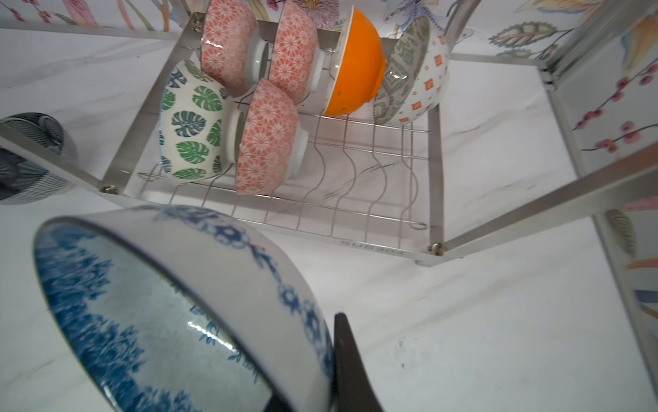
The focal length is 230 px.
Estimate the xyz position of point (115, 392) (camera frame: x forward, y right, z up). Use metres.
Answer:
(0.100, -0.094, -0.076)

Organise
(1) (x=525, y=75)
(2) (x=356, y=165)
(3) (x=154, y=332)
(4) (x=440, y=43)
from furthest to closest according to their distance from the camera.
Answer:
(1) (x=525, y=75) → (2) (x=356, y=165) → (4) (x=440, y=43) → (3) (x=154, y=332)

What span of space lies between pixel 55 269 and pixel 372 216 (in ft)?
0.908

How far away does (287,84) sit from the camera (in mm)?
257

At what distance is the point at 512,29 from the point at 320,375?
595mm

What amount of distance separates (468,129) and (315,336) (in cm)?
40.2

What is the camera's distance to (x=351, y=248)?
0.971 feet

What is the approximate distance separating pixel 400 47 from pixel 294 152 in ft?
0.708

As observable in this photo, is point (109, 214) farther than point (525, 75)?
No

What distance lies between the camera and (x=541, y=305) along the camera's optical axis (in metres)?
0.287

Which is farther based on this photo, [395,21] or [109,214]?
[395,21]

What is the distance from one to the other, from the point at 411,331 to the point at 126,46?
0.616 m

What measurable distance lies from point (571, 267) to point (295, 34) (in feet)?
1.383

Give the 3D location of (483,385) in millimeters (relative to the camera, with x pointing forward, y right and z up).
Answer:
(257, 163, -177)

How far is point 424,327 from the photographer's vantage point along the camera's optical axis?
272 millimetres

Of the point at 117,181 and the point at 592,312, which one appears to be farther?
the point at 592,312

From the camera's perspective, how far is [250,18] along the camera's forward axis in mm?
255

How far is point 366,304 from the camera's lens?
0.276 meters

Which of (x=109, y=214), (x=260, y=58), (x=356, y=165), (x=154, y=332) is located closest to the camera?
(x=109, y=214)

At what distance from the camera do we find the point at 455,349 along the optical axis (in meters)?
0.267

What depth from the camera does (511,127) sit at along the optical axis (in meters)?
0.373

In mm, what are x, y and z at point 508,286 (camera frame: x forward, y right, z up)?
(292, 217, -91)

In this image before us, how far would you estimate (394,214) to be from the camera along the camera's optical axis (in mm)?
313
